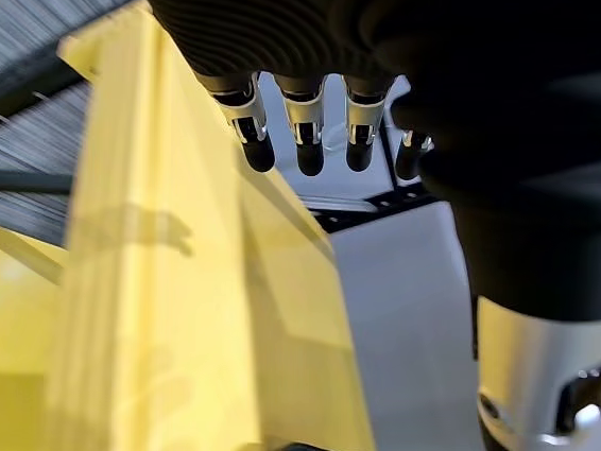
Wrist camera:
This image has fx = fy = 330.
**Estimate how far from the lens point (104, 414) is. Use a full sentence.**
The distance between the lens and point (104, 414) is 13 cm.

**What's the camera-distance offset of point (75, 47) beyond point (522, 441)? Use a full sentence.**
Relative to the camera, point (75, 47) is deeper than point (522, 441) by 22 cm.

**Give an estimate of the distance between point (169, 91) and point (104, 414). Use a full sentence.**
A straight line from point (169, 91) to point (104, 414) would be 20 cm long.

